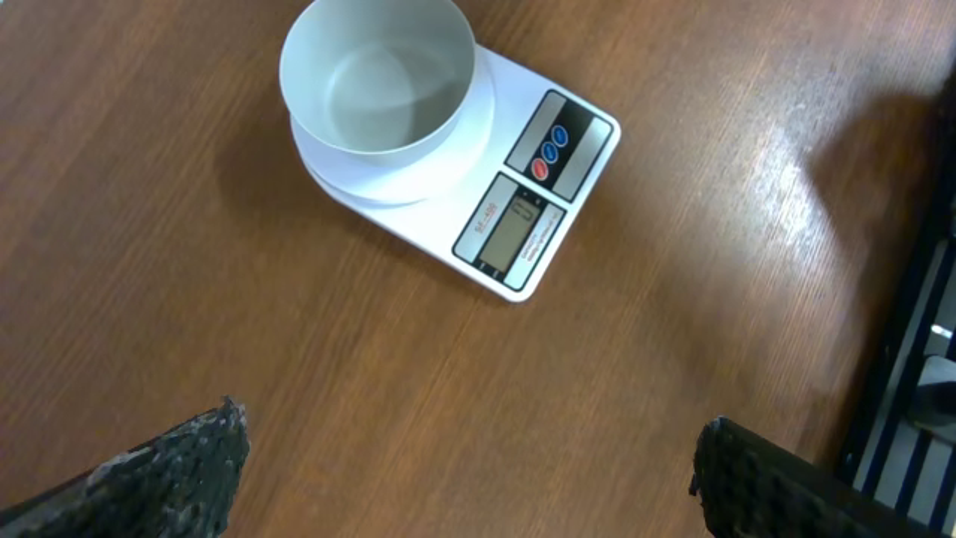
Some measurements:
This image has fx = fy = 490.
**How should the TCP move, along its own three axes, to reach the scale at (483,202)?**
Right by 0.003m; down by 0.035m; forward by 0.253m

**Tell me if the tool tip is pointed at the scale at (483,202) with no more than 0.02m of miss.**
Nope

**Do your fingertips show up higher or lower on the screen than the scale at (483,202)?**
Lower

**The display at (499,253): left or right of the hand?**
Right

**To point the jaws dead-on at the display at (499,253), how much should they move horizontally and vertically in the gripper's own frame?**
Right by 0.015m; down by 0.065m

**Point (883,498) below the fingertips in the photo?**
Yep

